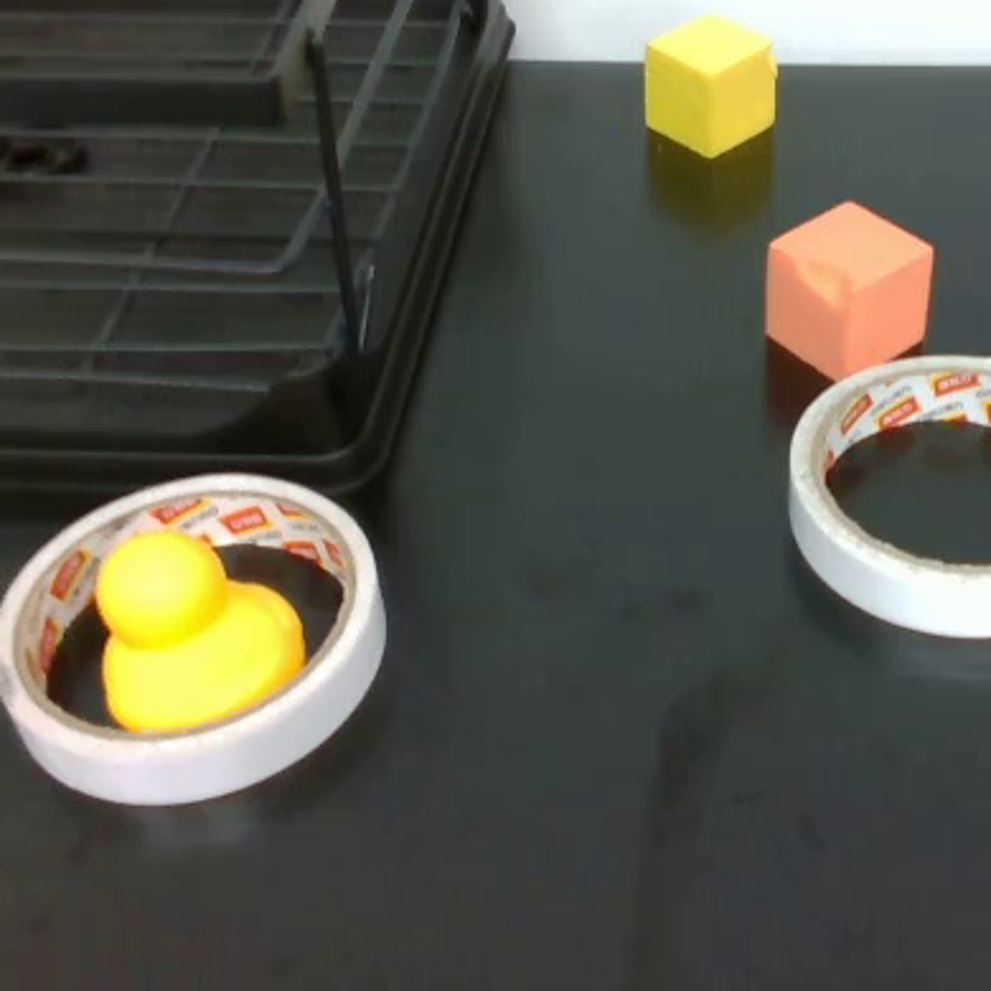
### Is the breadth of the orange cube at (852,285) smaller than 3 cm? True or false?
False

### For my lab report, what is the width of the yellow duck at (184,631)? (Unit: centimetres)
About 4.7 cm across.

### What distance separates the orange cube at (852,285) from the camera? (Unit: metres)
The depth is 0.498 m.

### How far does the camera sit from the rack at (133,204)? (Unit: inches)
Roughly 22.1 in.

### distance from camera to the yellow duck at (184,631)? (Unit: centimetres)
I'd estimate 38.8 cm.

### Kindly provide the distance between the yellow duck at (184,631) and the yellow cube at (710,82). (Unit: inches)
Close to 12.4 in.

